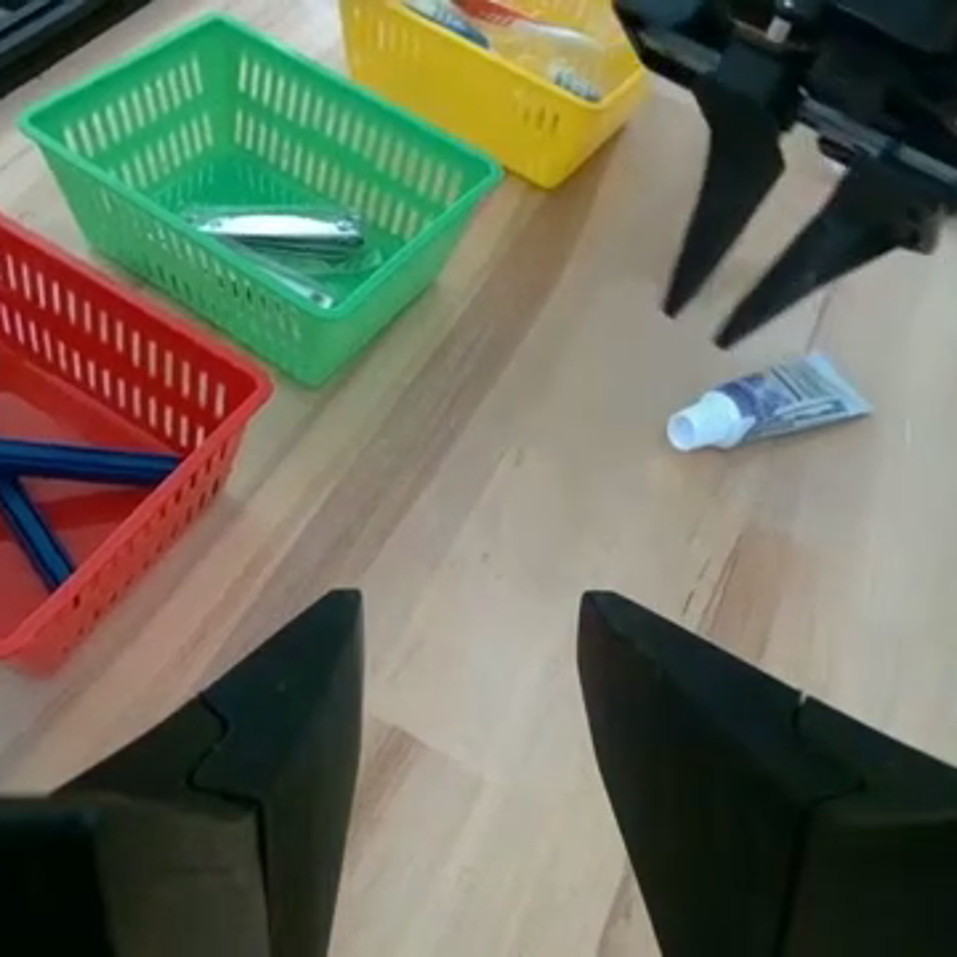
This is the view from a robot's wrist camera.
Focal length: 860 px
Question: Give the distance from the end effector fingertips to the green basket at (216, 123). Tell me briefly.
Answer: Roughly 35.0 centimeters.

Question: In the direction the fingers point, how far is the white cap ahead of the jaws? Tell me briefly.
Answer: I'd say 22.0 centimeters.

Question: How far does the TCP still need to travel forward to reach the level of the red basket at (105, 376)? Tell me briefly.
Answer: Around 19.7 centimeters to go.

Question: left or right for the white cap
Tell me briefly.
Answer: Right for the white cap.

